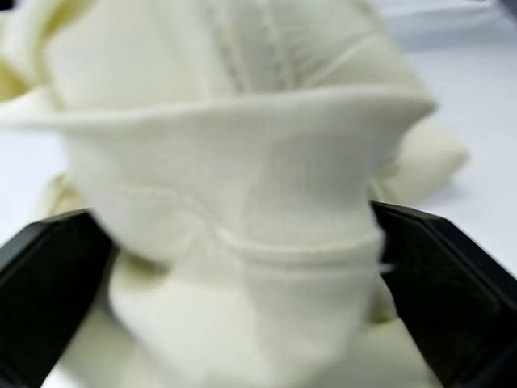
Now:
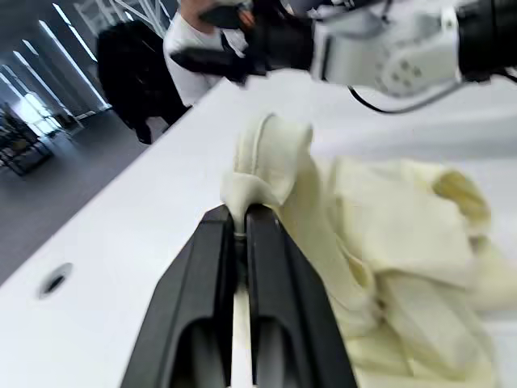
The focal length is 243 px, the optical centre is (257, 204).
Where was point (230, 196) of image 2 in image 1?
moved
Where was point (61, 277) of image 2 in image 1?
out of view
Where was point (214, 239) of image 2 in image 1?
on the gripper
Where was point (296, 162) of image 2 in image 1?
moved
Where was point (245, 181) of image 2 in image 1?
moved
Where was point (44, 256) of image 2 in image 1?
out of view
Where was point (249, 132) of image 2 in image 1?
moved
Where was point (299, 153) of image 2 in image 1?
moved
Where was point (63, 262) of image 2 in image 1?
out of view
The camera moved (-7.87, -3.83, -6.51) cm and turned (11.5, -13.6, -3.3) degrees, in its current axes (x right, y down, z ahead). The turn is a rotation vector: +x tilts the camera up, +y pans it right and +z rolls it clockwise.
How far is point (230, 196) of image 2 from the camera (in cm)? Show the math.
Same point in image 1: it moved, so can't triangulate
Depth ≈ 8.6 cm
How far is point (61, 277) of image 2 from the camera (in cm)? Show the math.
Same point in image 1: out of view, so can't triangulate
Depth ≈ 40.4 cm
